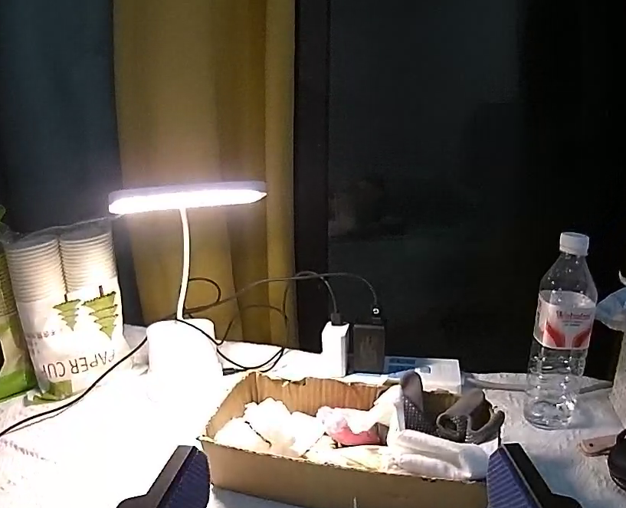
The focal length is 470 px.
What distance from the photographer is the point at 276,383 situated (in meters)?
0.496

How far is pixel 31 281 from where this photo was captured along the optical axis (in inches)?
20.26

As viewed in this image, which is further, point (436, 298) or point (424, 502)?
point (436, 298)

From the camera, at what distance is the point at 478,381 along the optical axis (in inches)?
23.10

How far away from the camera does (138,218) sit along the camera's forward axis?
2.461 feet

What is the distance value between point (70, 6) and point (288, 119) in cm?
43.7

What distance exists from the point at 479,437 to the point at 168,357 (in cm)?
40.5

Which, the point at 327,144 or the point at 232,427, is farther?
the point at 327,144

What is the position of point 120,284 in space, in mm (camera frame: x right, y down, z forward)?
(-347, 46, 802)

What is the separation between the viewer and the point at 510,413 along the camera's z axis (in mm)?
517

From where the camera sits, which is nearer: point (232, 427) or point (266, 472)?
point (266, 472)

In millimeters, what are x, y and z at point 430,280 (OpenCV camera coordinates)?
(250, 53, 989)

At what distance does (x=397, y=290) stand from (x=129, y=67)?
2.266 feet

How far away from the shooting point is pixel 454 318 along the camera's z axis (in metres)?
0.998

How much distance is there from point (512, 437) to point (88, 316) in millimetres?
539

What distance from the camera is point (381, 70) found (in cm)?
91.0

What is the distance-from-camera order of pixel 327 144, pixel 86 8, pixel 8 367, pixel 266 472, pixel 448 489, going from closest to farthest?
pixel 448 489 → pixel 266 472 → pixel 8 367 → pixel 86 8 → pixel 327 144

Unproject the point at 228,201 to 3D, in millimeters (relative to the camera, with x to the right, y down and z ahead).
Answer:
(-87, -55, 481)

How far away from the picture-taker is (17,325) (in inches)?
21.50

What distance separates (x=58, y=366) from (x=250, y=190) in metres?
0.351

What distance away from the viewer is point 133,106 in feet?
2.269

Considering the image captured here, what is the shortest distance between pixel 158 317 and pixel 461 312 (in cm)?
63.0

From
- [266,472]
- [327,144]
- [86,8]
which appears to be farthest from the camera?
[327,144]
